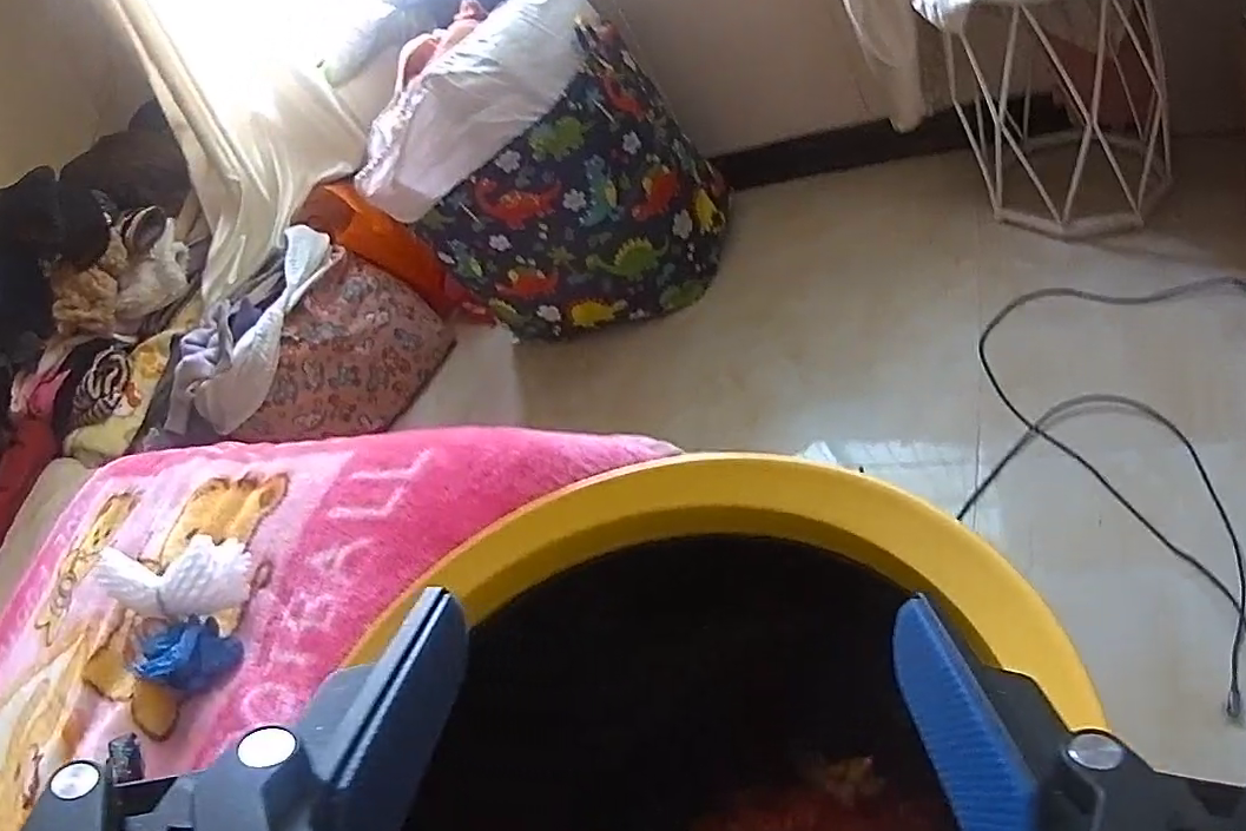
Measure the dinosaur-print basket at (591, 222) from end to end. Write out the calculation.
True span ≈ 50.2 cm
Edges: (506, 324), (672, 118)
Apparent span = √((672 - 506)² + (324 - 118)²) = 265 px
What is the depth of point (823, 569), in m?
0.230
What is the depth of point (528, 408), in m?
1.319
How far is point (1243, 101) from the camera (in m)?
0.754
